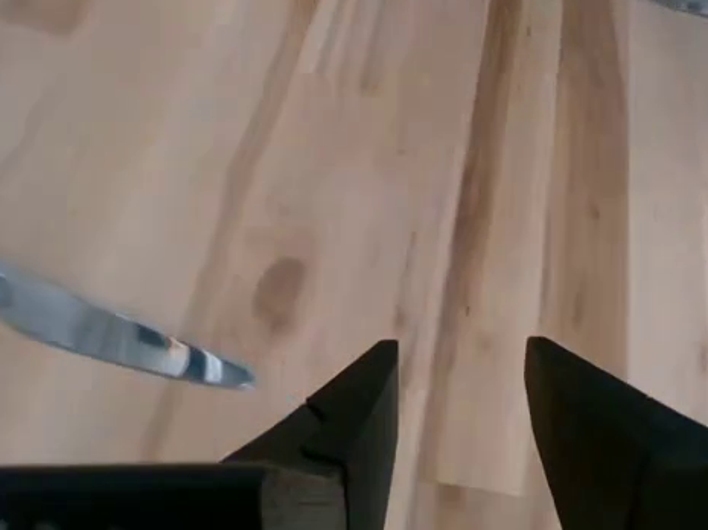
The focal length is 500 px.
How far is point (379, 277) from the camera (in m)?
0.21
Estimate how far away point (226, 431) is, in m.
0.18
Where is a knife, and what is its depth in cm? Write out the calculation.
Position in the image: (64, 322)
Edge pixels: (72, 351), (90, 304)
Size in the image = √((90 - 72)² + (351 - 304)²) = 50 px
Actual size ≈ 1.7 cm
Distance from the camera = focal length · actual size / size in the image = 500 · 1.7 / 50 = 17.0 cm
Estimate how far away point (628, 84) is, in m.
0.28
